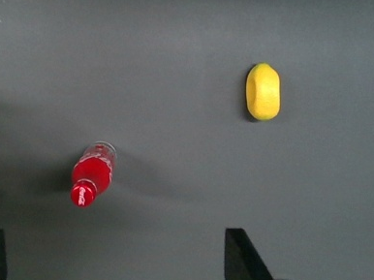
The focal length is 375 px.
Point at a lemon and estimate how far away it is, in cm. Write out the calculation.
Position in the image: (263, 91)
Endpoints: (262, 62), (262, 120)
Size in the image = 120 - 62 = 58 px
True size ≈ 8.8 cm
Depth = focal length * true size / size in the image = 375 * 8.8 / 58 = 56.9 cm
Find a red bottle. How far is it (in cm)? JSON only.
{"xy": [91, 175], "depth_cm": 46.0}
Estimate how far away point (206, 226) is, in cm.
61.9
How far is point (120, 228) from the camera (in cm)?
62.3
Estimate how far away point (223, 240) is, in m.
0.62
